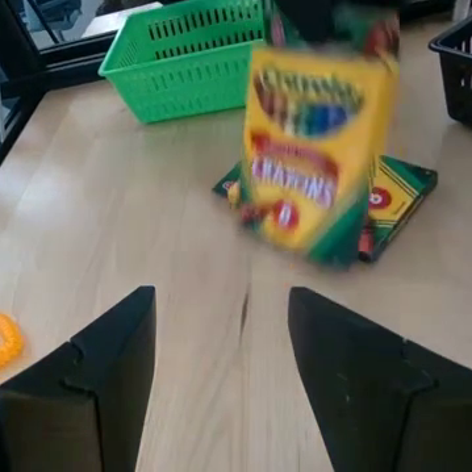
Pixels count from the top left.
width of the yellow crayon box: 6.9 cm.
